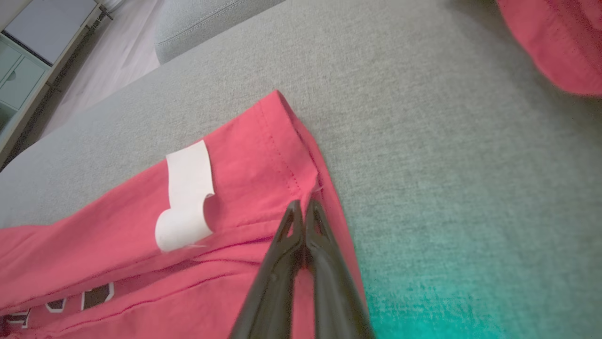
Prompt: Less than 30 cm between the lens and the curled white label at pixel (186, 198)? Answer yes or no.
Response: yes

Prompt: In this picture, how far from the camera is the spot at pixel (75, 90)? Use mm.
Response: 1709 mm

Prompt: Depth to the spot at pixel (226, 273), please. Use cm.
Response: 10.4 cm

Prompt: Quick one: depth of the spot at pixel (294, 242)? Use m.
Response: 0.079 m

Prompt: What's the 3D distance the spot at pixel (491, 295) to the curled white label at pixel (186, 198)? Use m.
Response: 0.136 m

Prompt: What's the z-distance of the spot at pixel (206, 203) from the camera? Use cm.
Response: 11.4 cm

